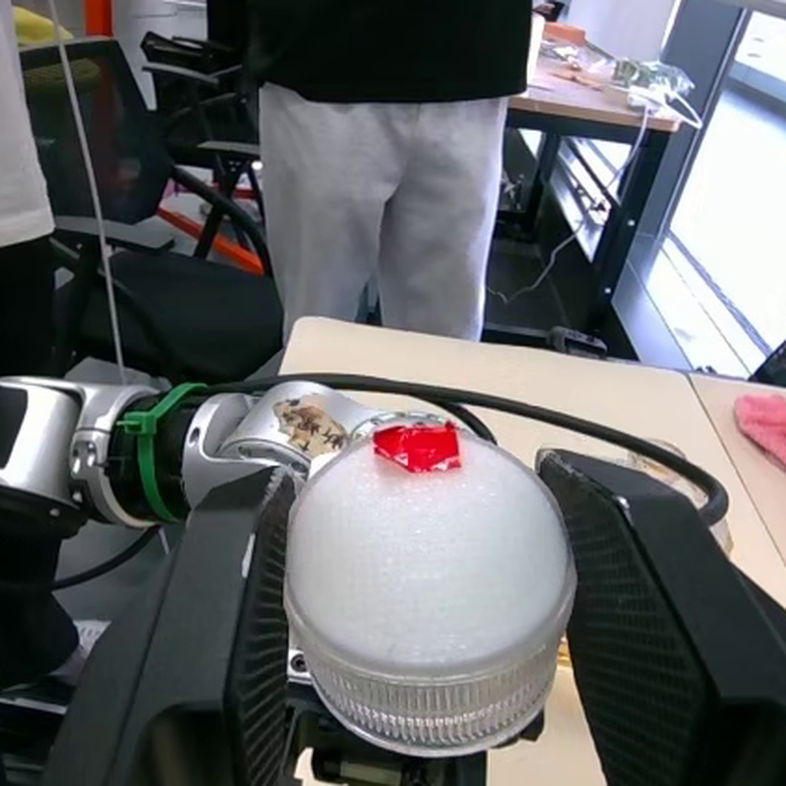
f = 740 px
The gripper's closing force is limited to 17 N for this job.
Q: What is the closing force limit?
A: 17 N
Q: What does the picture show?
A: A black gripper holds a clear, ribbed container with a white domed top and a red piece on it, with a robot arm, a table and people standing behind.
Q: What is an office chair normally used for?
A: It is normally used for sitting on, often at a desk.
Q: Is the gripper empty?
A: No, it is holding a rounded white and clear object.
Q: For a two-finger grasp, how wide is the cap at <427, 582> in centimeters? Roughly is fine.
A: 3 cm
